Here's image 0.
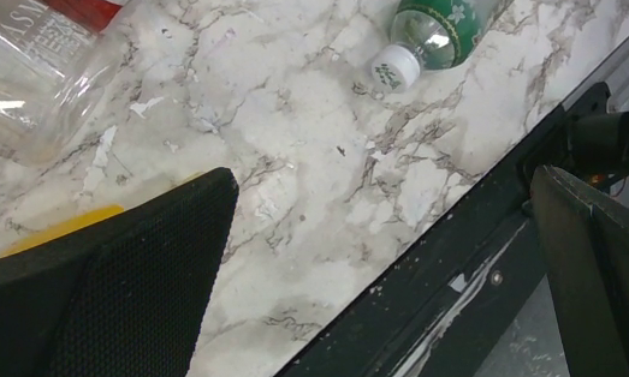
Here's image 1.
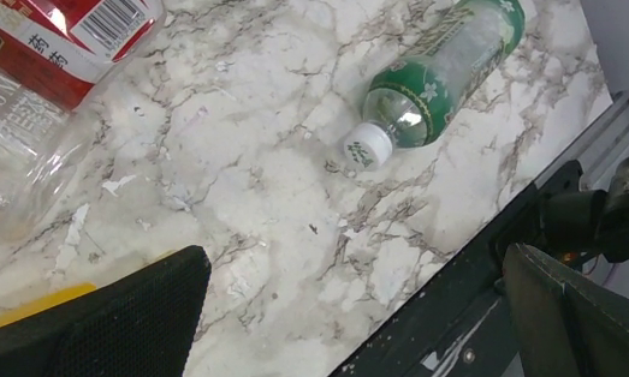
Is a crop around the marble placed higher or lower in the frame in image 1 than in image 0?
lower
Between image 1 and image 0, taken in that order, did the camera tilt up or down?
down
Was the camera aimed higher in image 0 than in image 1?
no
